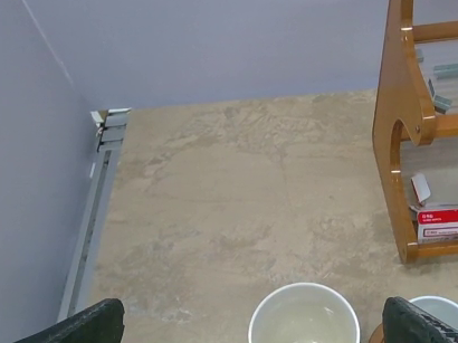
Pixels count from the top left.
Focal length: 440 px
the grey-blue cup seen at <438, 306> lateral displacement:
139 millimeters right
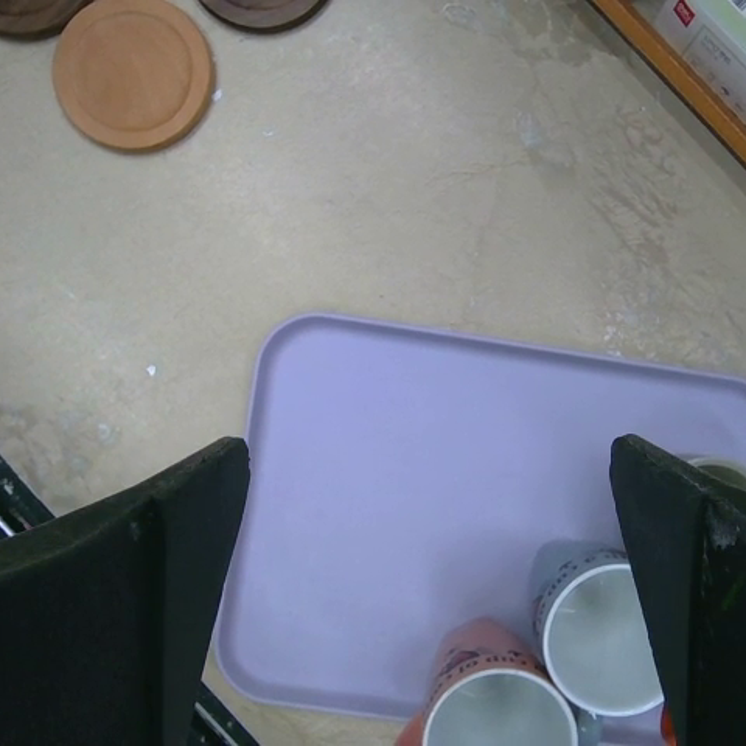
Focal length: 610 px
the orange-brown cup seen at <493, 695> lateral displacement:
30 millimeters right
